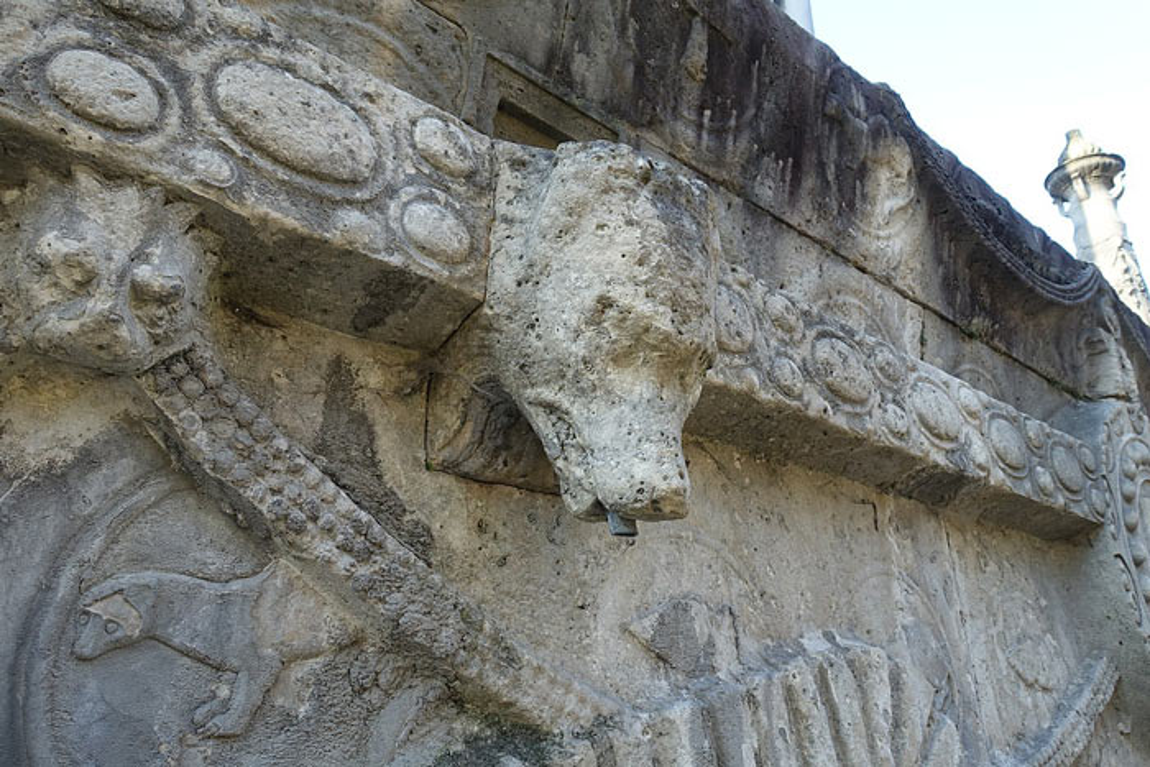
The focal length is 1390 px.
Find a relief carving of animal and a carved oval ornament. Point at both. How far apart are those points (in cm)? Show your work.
Relief carving of animal: at (217, 629), depth ≈ 128.2 cm
Carved oval ornament: at (294, 122), depth ≈ 131.8 cm
Difference in the image plane ≈ 48.1 cm
Depth difference = 131.8 - 128.2 = 3.6 cm
Straight-line distance = √(difference in the image plane² + depth difference²) = √(48.1² + 3.6²) = 48.2 cm
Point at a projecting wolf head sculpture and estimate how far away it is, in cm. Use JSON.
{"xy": [603, 321], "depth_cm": 135.1}
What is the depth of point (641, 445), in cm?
131.9
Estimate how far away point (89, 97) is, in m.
1.208
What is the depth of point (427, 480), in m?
1.489
